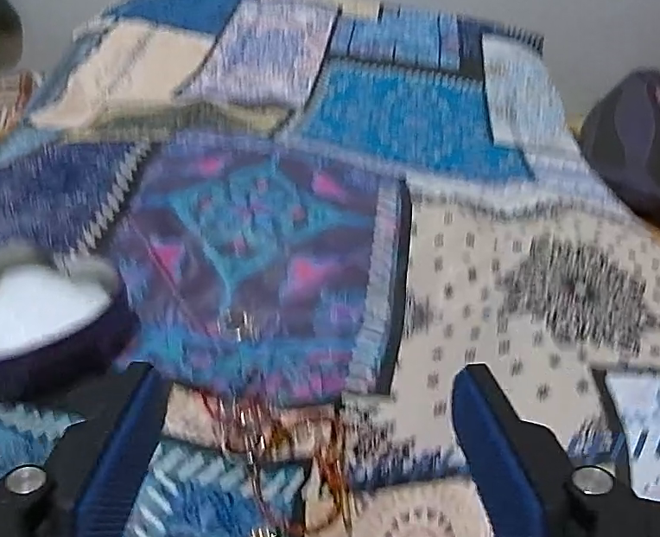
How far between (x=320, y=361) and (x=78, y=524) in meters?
0.221

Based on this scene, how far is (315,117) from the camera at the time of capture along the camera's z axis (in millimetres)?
602

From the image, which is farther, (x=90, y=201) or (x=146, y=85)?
(x=146, y=85)

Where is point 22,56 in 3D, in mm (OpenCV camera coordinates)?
(-1112, -762, 1597)

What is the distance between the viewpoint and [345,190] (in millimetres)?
388

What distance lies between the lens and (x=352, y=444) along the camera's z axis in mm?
229

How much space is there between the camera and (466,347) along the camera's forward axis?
26.6 cm

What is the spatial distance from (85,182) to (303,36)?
0.492m

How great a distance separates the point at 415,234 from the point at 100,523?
30.0cm

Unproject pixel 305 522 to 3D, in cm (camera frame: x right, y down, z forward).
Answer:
(-1.0, 11.0, 21.4)

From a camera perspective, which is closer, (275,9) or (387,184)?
(387,184)

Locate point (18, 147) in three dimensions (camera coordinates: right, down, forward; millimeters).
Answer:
(-326, -125, 482)

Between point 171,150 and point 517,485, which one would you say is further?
point 171,150

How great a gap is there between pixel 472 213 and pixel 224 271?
0.183 meters

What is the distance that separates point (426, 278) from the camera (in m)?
0.324

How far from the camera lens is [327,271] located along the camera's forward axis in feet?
1.093

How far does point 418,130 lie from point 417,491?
488 millimetres

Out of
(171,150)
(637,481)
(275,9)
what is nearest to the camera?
(637,481)

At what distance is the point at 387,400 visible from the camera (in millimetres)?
245

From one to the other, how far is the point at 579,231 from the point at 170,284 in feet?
0.885

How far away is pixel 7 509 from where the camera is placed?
63mm

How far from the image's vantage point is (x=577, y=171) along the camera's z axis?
1.845 feet

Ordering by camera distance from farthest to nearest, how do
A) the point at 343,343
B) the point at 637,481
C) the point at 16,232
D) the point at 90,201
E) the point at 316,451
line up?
the point at 90,201 > the point at 16,232 > the point at 343,343 > the point at 316,451 > the point at 637,481
